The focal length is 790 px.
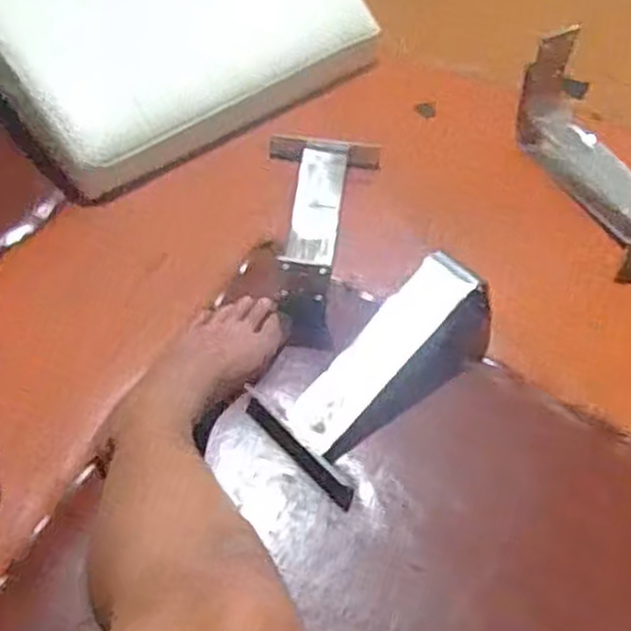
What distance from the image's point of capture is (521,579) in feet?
2.482

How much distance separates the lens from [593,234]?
983 millimetres

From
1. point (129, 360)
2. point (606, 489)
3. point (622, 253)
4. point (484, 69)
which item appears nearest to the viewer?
point (606, 489)

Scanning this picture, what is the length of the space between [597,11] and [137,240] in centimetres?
80.0

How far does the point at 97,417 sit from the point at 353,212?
0.412 metres

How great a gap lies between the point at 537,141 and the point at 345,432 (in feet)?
1.665

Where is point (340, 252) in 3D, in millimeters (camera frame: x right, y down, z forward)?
(31, -78, 977)

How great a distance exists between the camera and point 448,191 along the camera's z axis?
1.043m

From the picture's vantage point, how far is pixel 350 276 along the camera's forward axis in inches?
37.57

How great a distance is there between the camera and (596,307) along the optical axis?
0.931 meters

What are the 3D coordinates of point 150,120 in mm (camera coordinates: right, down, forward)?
(-208, -246, 983)

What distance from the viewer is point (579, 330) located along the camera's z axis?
0.924 meters

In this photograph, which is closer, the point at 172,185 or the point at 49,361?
the point at 49,361

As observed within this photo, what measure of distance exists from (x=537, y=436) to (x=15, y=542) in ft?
1.701

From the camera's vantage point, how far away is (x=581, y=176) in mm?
1023

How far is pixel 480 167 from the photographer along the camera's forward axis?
41.76 inches

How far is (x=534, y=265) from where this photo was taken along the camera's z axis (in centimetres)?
96.6

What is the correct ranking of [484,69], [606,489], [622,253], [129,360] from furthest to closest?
[484,69]
[622,253]
[129,360]
[606,489]

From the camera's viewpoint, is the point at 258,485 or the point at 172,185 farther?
the point at 172,185

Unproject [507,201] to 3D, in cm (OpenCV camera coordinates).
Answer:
(25.0, -14.9, 103.2)

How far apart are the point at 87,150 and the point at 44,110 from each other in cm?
9.0

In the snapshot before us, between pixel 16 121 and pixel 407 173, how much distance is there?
0.566m

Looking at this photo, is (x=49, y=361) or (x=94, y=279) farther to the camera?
(x=94, y=279)
